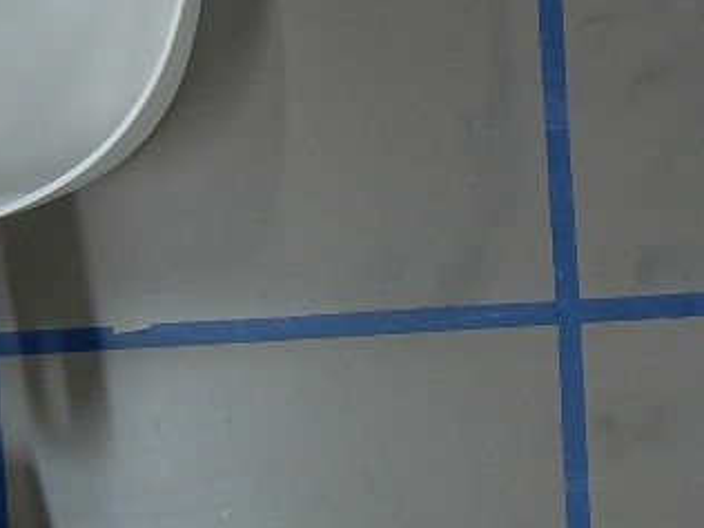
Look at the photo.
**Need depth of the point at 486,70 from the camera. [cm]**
41.3cm or so.

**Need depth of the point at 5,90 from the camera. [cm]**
43.6cm or so.

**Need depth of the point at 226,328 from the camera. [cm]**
43.4cm or so.

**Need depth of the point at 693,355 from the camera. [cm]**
41.0cm or so.

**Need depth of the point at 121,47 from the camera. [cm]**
42.9cm or so.

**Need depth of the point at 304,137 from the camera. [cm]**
42.4cm or so.

